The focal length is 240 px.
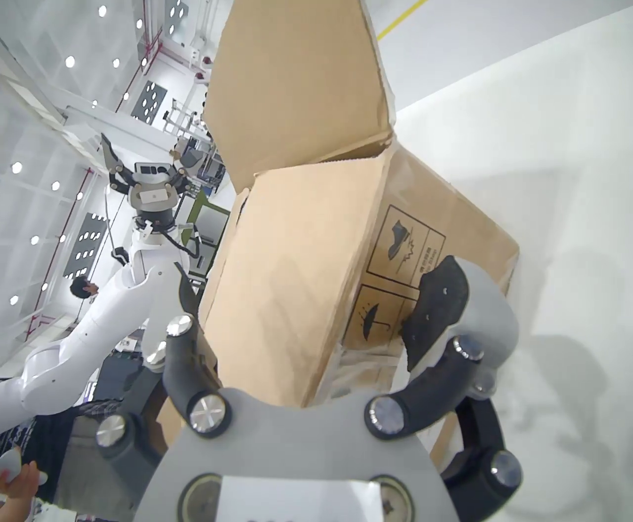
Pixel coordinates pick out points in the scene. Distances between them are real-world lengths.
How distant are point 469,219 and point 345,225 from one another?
8.1 centimetres

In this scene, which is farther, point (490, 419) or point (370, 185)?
point (370, 185)

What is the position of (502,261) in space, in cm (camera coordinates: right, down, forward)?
(14.2, 0.6, 16.3)

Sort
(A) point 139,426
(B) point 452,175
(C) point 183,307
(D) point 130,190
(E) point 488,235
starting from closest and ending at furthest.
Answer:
(A) point 139,426 < (C) point 183,307 < (E) point 488,235 < (B) point 452,175 < (D) point 130,190

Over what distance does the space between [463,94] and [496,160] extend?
0.110m

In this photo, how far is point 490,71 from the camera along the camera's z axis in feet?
0.766

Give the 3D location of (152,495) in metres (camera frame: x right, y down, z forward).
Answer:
(-0.032, 0.049, 0.043)

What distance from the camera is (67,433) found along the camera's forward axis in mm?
641

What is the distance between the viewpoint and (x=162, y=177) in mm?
371

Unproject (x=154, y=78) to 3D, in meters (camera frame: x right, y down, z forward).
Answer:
(-3.677, -4.187, 5.269)

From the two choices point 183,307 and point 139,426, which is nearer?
point 139,426

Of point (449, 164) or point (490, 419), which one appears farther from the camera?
point (449, 164)

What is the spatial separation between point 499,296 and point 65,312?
7.887 m

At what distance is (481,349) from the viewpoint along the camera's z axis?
6.6cm

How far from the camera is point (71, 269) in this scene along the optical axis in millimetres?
5279

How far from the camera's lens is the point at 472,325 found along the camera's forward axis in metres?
0.070

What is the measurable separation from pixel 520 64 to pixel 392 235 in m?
0.270

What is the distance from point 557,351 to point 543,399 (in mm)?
33

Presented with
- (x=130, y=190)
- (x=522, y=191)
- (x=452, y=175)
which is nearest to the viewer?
(x=522, y=191)

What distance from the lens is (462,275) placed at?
8.0 cm

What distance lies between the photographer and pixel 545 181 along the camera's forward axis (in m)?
0.172

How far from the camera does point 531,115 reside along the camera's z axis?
0.622 ft

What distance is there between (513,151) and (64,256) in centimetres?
785.5
